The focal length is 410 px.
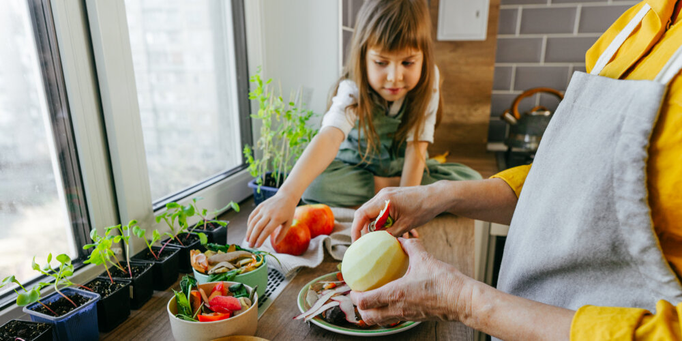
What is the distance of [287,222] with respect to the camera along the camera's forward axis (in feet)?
2.93

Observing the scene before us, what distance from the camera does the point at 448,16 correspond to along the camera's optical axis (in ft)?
6.14

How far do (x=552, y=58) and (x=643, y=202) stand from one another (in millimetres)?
1739

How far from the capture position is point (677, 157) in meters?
0.45

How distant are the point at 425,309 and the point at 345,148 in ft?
2.94

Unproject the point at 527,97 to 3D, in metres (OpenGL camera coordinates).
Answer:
(0.91, 0.36, -2.02)

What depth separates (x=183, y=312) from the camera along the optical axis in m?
0.62

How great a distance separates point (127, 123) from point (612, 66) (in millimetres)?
880

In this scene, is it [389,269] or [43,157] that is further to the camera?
[43,157]

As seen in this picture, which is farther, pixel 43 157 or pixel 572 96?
pixel 43 157

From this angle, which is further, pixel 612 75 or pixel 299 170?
pixel 299 170

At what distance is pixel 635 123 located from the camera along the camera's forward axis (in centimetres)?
48

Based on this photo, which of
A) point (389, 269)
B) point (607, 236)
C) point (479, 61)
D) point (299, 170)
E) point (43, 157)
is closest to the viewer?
point (607, 236)

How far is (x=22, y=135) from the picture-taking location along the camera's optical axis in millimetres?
724

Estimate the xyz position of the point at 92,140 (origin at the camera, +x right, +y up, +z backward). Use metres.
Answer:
(-0.49, 0.06, -0.81)

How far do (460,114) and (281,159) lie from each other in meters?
1.08

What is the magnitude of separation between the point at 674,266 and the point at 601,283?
8 cm

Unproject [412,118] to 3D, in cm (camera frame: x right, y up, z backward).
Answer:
(22, 16, -127)

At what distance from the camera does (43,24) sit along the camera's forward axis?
722mm

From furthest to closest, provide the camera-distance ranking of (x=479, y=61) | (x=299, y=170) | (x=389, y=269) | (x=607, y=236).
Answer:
(x=479, y=61), (x=299, y=170), (x=389, y=269), (x=607, y=236)

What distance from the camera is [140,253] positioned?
0.85 m

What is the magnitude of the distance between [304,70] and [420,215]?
0.90 m

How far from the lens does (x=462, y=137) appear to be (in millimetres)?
2035
